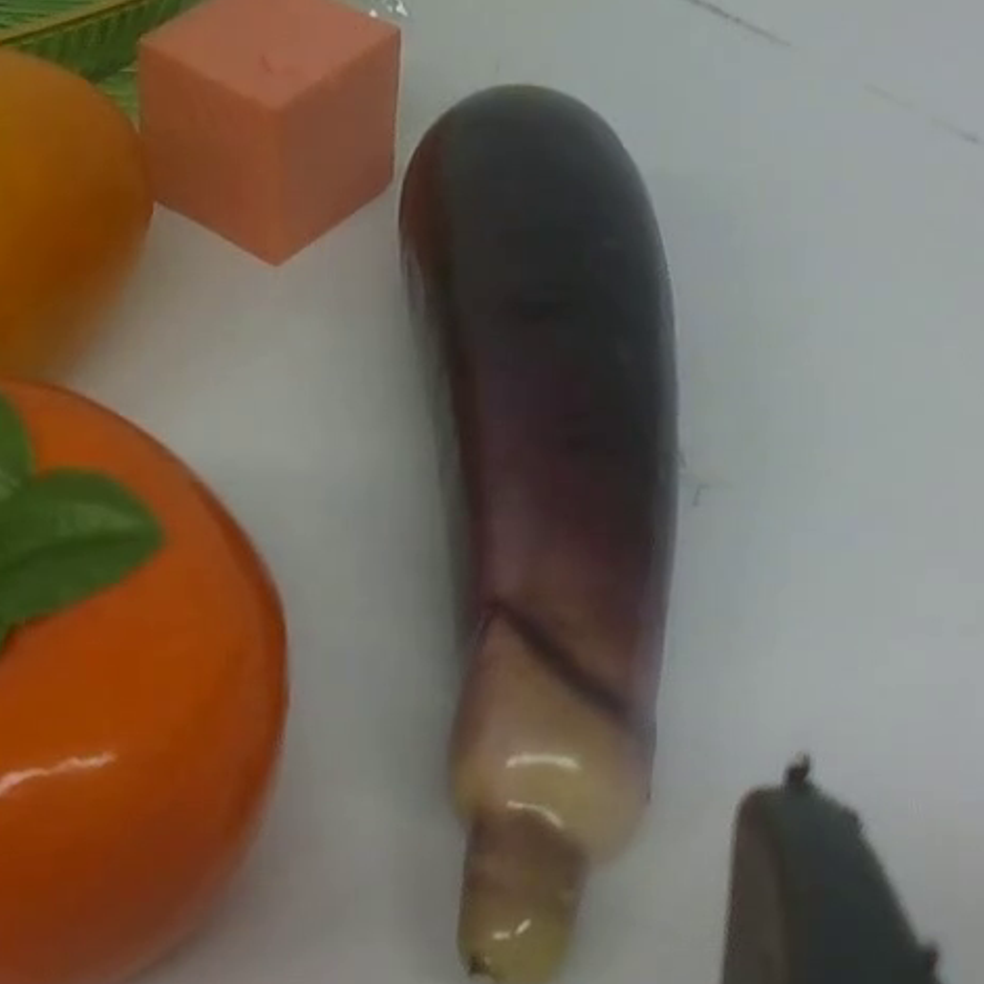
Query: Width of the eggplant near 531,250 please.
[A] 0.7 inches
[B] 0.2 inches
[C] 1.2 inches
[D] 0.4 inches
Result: [C] 1.2 inches
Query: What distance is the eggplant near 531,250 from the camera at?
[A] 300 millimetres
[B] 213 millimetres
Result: [A] 300 millimetres
